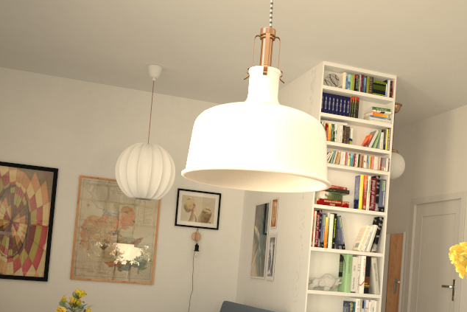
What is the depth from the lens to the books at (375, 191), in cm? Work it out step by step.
Edge pixels: (376, 176), (374, 210)
Actual size across the line of sight ≈ 30.2 cm
Apparent size = sqrt((376 - 374)^2 + (210 - 176)^2) = 34 px
Focal length ≈ 650 px
Distance = focal length * actual size / apparent size = 650 * 30.2 / 34 = 577.4 cm
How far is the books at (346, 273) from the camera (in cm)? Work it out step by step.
Edge pixels: (346, 253), (343, 292)
Actual size across the line of sight ≈ 32.8 cm
Apparent size = sqrt((346 - 343)^2 + (292 - 253)^2) = 39 px
Distance = focal length * actual size / apparent size = 650 * 32.8 / 39 = 546.7 cm
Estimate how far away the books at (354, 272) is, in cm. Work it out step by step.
Edge pixels: (356, 255), (354, 292)
Actual size across the line of sight ≈ 31.9 cm
Apparent size = sqrt((356 - 354)^2 + (292 - 255)^2) = 37 px
Distance = focal length * actual size / apparent size = 650 * 31.9 / 37 = 560.4 cm
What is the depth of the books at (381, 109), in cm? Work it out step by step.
Edge pixels: (371, 108), (390, 111)
Actual size across the line of sight ≈ 17.2 cm
Apparent size = sqrt((390 - 371)^2 + (111 - 108)^2) = 19 px
Distance = focal length * actual size / apparent size = 650 * 17.2 / 19 = 588.4 cm
